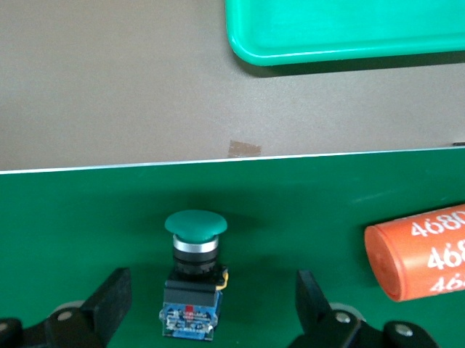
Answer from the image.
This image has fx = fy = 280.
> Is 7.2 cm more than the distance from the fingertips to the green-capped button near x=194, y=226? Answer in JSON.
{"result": true}
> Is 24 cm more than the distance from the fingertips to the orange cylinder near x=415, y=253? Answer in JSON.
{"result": true}
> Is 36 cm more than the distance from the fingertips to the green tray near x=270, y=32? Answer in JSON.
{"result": true}
